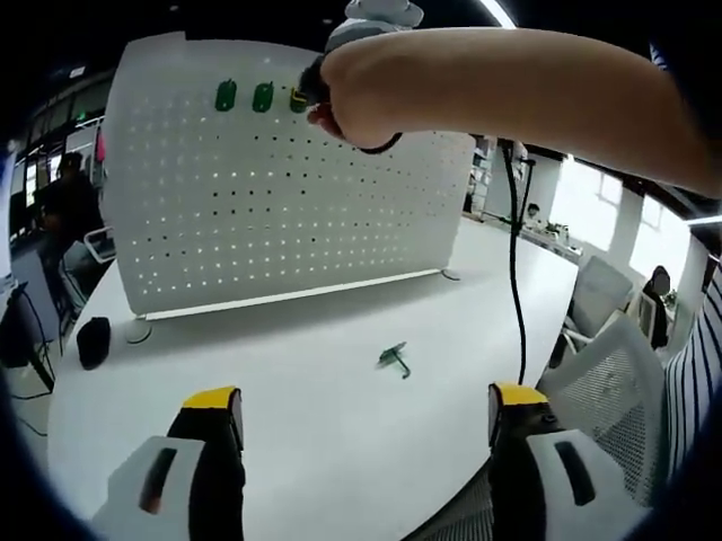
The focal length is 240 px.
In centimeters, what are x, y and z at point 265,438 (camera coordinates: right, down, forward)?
(-9.1, 15.2, 17.3)

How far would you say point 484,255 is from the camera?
0.88 metres

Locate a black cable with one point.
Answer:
[513,258]

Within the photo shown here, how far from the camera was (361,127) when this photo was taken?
12.7cm

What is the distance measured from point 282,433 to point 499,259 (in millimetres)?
943

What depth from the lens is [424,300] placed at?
464 millimetres

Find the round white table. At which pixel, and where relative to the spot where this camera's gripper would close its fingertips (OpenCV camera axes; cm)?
(315, 440), offset (-4.2, 10.3, 6.0)

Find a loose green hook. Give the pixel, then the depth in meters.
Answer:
(395, 358), 0.305 meters

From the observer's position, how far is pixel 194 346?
0.25 meters

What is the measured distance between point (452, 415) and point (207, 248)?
1.253 ft

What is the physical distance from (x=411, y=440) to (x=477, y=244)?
1.01 m

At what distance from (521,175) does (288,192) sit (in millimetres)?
2296

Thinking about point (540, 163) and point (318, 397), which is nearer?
point (318, 397)

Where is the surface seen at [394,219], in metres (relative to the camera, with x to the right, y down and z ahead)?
(0.061, -0.113, 0.452)

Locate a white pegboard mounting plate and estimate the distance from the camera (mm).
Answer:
[281, 182], 304 mm

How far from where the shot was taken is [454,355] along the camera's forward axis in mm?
323

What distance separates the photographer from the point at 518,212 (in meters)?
1.81

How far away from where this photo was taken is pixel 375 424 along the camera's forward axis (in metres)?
0.21

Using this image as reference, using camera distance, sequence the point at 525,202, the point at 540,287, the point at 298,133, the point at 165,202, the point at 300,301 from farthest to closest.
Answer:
the point at 525,202 > the point at 540,287 > the point at 300,301 > the point at 298,133 > the point at 165,202

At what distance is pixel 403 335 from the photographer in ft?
1.17

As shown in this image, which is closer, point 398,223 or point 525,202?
point 398,223
